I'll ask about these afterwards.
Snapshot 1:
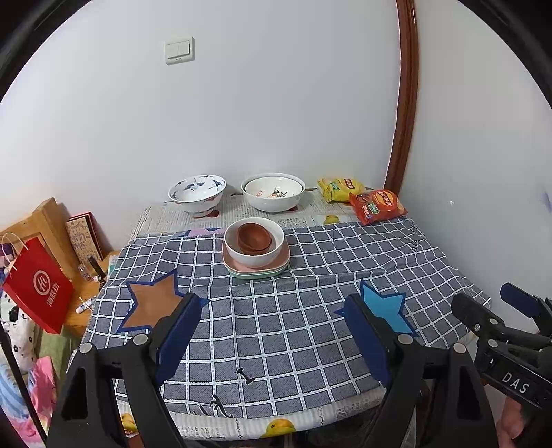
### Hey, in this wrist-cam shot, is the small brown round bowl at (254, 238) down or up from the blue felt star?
up

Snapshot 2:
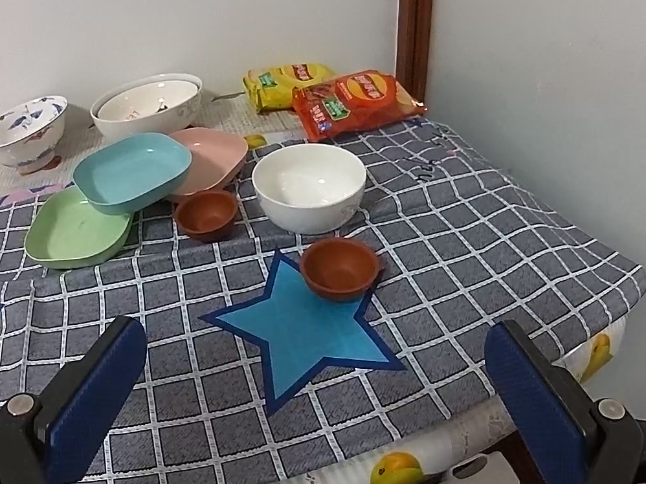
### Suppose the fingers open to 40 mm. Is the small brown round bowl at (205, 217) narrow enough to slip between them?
no

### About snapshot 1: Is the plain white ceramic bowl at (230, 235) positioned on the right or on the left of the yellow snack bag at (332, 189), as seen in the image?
left

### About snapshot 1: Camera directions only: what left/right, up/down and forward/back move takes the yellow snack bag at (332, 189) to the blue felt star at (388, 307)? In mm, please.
right by 38 mm; down by 301 mm; back by 293 mm

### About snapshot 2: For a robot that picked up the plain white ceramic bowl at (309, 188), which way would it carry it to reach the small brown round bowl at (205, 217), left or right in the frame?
left

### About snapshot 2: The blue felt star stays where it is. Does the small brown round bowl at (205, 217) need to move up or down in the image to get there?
down

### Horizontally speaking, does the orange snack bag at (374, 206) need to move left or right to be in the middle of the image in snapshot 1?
left

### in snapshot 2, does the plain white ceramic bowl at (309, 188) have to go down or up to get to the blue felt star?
down

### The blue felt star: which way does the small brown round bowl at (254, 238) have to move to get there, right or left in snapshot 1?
right

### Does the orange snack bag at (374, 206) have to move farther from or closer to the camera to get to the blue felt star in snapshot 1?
closer

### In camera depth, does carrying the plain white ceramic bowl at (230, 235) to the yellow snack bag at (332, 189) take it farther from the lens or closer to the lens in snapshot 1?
farther

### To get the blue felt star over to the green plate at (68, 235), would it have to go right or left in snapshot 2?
left

